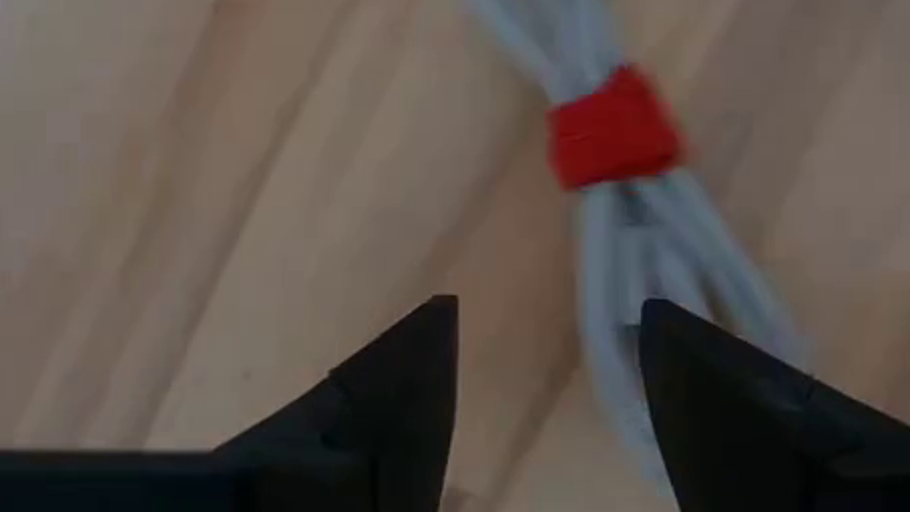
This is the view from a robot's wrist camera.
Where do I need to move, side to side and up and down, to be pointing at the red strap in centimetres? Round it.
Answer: right 1, up 3
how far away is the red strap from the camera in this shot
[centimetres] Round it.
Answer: 11
